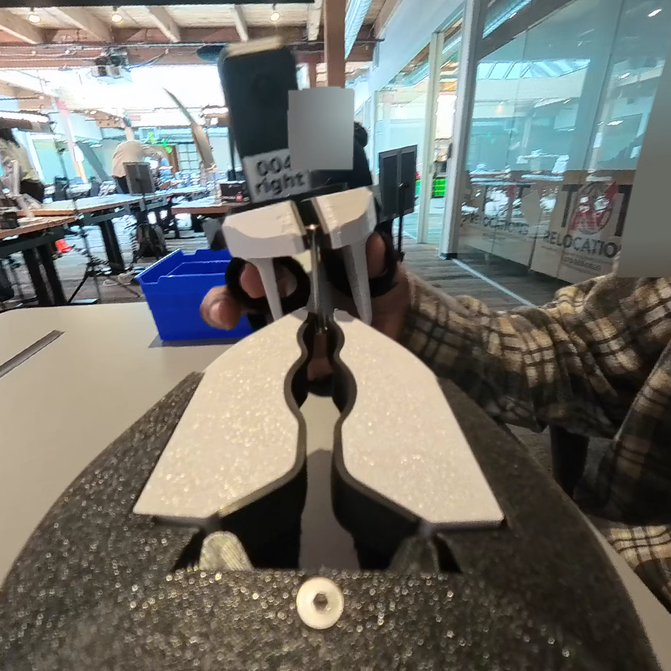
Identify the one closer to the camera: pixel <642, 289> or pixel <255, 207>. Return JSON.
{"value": "pixel <255, 207>"}

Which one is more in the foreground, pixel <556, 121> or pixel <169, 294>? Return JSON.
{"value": "pixel <169, 294>"}

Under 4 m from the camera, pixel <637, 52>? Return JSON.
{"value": true}

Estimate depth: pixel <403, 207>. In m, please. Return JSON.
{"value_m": 1.88}

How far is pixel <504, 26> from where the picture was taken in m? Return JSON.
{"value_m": 3.35}

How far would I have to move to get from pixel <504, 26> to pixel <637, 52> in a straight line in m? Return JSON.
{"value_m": 1.46}

